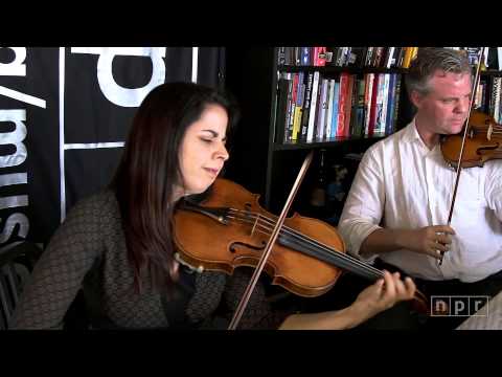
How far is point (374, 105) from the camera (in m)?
1.747
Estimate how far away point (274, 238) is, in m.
1.005
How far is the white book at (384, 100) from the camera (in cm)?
177.1
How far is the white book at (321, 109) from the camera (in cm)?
164.4
